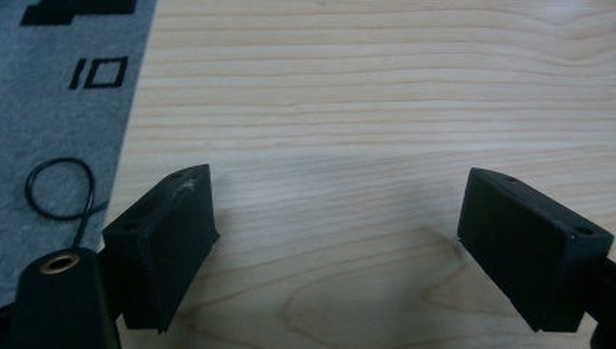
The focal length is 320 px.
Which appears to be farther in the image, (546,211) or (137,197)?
(137,197)

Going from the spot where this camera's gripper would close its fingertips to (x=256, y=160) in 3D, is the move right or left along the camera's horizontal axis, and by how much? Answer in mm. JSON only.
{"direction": "left", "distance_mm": 29}

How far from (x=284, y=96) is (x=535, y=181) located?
0.334ft

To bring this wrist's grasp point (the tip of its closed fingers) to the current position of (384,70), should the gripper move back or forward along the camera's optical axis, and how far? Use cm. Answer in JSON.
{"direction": "forward", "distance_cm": 2.6}

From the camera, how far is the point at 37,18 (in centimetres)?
87.6

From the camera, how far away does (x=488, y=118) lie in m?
0.13

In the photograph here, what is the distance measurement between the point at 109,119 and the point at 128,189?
2.483 feet

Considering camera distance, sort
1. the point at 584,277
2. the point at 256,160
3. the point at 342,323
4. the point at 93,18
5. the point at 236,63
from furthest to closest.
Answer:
the point at 93,18 → the point at 236,63 → the point at 256,160 → the point at 342,323 → the point at 584,277

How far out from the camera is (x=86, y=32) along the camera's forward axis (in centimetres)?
85.7

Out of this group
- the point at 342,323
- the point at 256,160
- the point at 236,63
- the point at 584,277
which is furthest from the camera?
the point at 236,63

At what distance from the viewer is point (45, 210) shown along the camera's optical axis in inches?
25.10

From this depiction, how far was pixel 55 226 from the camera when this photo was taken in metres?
0.62

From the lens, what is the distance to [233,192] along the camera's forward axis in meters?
0.11

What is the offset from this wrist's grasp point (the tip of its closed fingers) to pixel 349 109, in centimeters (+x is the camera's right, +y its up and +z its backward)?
(0.7, 3.4, -1.5)

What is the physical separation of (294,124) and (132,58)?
87.7 centimetres

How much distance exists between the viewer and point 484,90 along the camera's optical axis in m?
0.14

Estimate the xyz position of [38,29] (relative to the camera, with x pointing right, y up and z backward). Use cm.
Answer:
(-73.7, 39.6, -85.7)

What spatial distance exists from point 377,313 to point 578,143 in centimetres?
10.7

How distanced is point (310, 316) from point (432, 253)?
0.04m

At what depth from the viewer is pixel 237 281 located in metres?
0.10

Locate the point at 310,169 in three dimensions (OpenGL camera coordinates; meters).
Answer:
(0.001, 0.002, -0.116)

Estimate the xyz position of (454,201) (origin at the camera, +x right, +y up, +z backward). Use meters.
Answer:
(0.052, -0.009, -0.112)

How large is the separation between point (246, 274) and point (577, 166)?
0.13 m

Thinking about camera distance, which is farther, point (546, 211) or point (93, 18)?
point (93, 18)

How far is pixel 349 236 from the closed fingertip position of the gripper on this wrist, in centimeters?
1.6

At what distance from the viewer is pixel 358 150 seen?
120 mm
